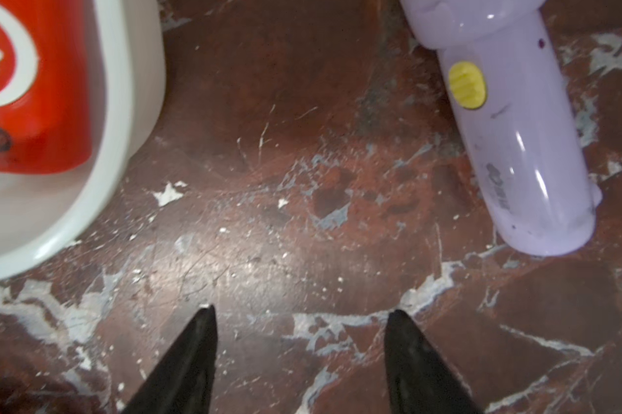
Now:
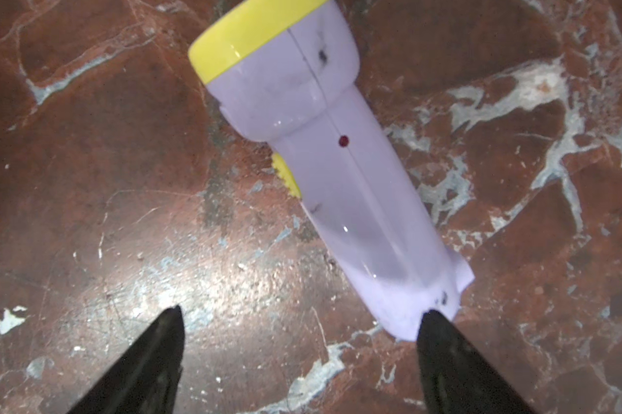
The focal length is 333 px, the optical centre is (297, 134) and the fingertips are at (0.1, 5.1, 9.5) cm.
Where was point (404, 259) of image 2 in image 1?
[553, 179]
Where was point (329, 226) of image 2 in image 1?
[501, 134]
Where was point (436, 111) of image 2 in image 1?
[578, 53]
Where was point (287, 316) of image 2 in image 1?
[412, 228]
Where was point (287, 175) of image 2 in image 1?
[477, 77]
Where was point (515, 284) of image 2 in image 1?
[619, 229]
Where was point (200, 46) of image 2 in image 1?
out of view
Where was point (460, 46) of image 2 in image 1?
out of view
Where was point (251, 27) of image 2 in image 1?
out of view
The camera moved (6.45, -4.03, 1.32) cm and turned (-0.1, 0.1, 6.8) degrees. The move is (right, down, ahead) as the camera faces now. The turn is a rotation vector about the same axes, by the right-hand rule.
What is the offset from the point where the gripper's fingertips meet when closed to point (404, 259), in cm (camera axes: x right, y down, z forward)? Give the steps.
Match in image 1: (553, 179)
Lens distortion: small
Without the rotation = (553, 179) rotated by (0.1, -0.1, -6.8) degrees = (556, 148)
Shift in x = 556 - 404 = 152 px
Pixels from centre = 556 - 297 = 259 px
Depth = (focal length · move right - pixels from centre · move ahead) / shift = (333 · 6.45 - 259 · 1.32) / 152 = (2147.85 - 341.88) / 152 = 1805.97 / 152 = 11.9 cm
Right of the camera ≈ 3.8 cm
Down from the camera ≈ 4.2 cm
Offset = (right, down, depth) - fingertips = (3.8, 4.2, 11.9) - (0.1, 5.1, 9.5) = (3.7, -0.9, 2.4) cm
Is that point where the fingertips would close? no
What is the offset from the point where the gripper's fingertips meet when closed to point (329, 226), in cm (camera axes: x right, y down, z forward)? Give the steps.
Match in image 1: (501, 134)
Lens distortion: small
Without the rotation = (501, 134) rotated by (0.1, -0.1, -6.8) degrees = (499, 109)
Shift in x = 499 - 329 = 170 px
Pixels from centre = 499 - 297 = 202 px
Depth = (focal length · move right - pixels from centre · move ahead) / shift = (333 · 6.45 - 202 · 1.32) / 170 = (2147.85 - 266.64) / 170 = 1881.21 / 170 = 11.1 cm
Right of the camera ≈ 1.1 cm
Down from the camera ≈ 2.9 cm
Offset = (right, down, depth) - fingertips = (1.1, 2.9, 11.1) - (0.1, 5.1, 9.5) = (1.0, -2.2, 1.6) cm
Is that point where the fingertips would close? no
